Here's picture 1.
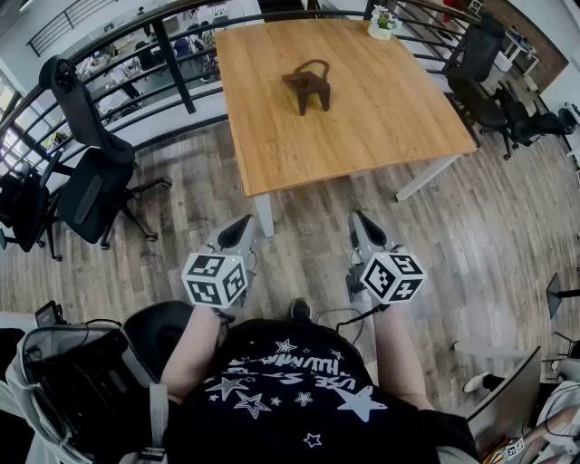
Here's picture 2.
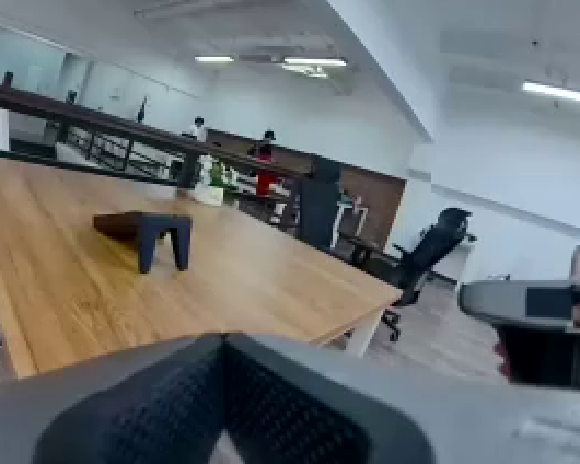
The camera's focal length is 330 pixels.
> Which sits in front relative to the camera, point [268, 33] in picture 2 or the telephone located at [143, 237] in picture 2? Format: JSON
{"estimate": "telephone located at [143, 237] in picture 2"}
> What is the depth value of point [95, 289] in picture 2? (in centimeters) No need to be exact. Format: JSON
{"estimate_cm": 42}
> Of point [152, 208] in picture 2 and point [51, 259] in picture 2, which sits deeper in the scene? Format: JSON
{"estimate": "point [152, 208] in picture 2"}
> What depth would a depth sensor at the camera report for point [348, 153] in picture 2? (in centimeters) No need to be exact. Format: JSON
{"estimate_cm": 545}
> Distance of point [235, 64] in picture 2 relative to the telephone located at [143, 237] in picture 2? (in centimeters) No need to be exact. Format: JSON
{"estimate_cm": 628}
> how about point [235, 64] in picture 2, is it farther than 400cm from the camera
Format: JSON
{"estimate": true}
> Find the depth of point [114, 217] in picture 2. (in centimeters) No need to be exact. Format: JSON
{"estimate_cm": 59}
